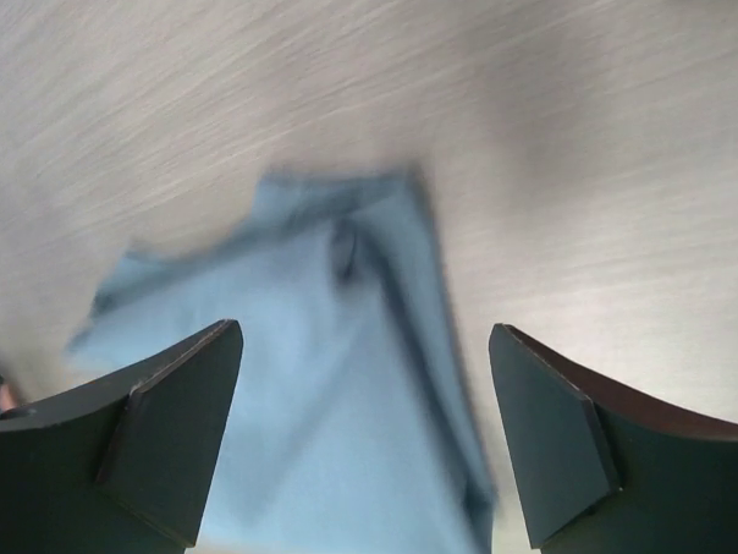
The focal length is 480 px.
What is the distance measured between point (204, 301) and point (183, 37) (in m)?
0.153

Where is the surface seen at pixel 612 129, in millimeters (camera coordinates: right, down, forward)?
(97, -59, 189)

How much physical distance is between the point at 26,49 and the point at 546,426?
412 mm

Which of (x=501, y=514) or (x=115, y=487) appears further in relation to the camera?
(x=501, y=514)

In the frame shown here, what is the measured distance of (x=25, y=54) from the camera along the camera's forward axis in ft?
1.108

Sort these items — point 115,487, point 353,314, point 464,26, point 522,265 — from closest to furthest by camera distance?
point 115,487 → point 464,26 → point 522,265 → point 353,314

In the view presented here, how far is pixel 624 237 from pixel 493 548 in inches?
8.32

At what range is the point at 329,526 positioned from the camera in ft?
1.009

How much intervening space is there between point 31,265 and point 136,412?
1.451 ft

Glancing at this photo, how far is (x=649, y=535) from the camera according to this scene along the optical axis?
0.221ft

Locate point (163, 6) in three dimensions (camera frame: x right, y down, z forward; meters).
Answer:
(-0.117, -0.153, 0.269)

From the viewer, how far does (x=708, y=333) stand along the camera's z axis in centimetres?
19.9

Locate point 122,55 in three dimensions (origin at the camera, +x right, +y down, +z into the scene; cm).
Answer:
(-15.3, -13.8, 29.5)

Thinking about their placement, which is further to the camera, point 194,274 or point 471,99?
point 194,274

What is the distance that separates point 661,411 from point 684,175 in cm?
14.1

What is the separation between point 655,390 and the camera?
21.6 centimetres

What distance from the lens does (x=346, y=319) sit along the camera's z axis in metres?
0.253

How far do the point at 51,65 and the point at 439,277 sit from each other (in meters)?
0.306

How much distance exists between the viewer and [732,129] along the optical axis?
17.2 centimetres

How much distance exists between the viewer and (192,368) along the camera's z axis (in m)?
0.110

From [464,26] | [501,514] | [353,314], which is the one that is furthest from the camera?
[501,514]

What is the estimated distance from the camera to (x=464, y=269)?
0.239 m

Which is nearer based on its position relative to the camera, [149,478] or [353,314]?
[149,478]
